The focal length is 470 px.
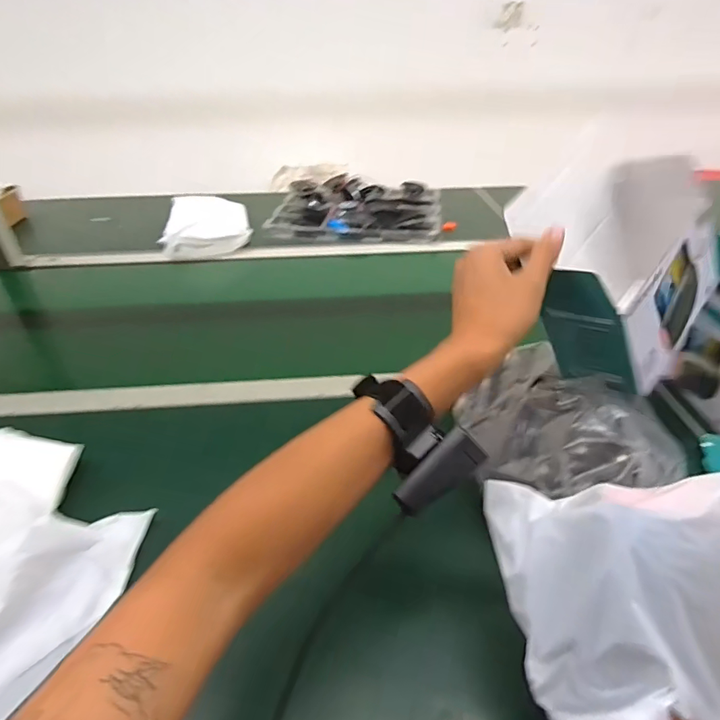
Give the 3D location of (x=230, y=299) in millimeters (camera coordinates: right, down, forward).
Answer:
(-307, -143, 1111)

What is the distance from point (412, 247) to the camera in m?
1.037

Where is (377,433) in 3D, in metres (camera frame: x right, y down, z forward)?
(0.012, 0.050, 0.319)

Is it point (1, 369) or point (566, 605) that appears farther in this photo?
point (1, 369)

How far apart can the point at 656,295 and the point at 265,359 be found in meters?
0.933

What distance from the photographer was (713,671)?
0.818 ft

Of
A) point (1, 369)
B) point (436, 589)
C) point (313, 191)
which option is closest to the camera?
point (436, 589)

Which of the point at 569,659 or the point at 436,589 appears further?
the point at 436,589

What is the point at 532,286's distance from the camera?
37.3 cm

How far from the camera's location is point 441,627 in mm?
425

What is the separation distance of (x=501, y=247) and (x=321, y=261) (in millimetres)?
788

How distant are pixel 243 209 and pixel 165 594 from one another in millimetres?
1036

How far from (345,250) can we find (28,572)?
0.806 metres

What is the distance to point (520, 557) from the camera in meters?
0.320

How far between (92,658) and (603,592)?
0.863 feet

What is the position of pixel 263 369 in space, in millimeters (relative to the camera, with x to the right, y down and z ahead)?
(-247, 25, 1209)

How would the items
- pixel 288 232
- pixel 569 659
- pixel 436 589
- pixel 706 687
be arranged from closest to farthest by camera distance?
1. pixel 706 687
2. pixel 569 659
3. pixel 436 589
4. pixel 288 232

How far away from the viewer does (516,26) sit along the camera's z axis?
92.57 inches

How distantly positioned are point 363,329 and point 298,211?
1.115 feet

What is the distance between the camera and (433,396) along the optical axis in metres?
0.338

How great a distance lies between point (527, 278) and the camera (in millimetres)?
377

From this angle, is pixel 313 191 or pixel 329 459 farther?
pixel 313 191

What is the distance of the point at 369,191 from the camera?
119.9 cm
